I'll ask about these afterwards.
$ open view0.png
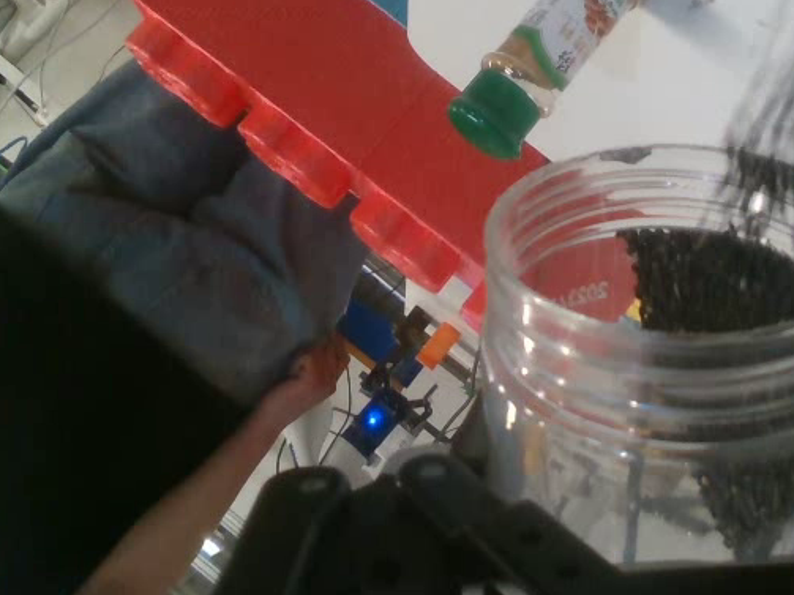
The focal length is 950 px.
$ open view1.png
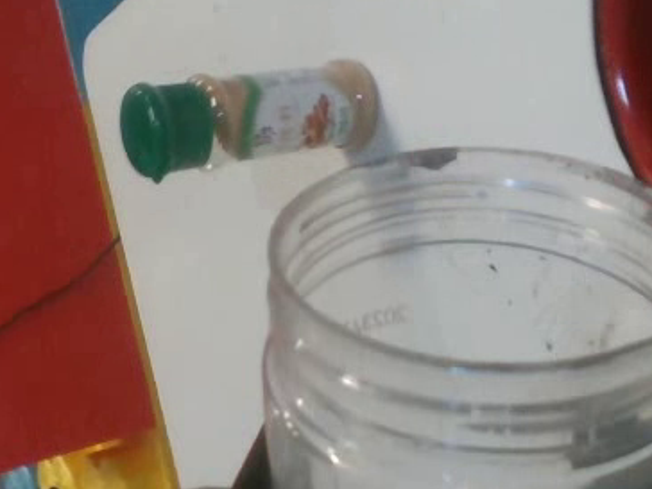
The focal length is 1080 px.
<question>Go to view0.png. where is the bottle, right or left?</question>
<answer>Right</answer>
